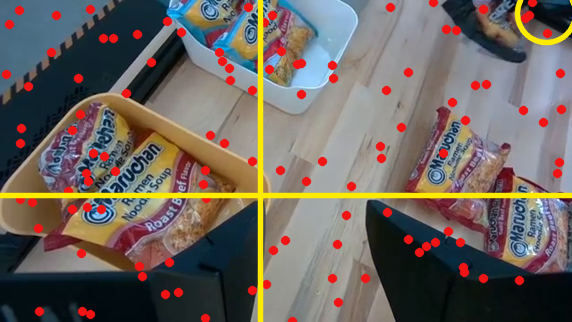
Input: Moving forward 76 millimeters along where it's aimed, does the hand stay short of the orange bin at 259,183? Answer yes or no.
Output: yes
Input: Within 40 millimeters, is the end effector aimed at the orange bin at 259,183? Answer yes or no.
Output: no
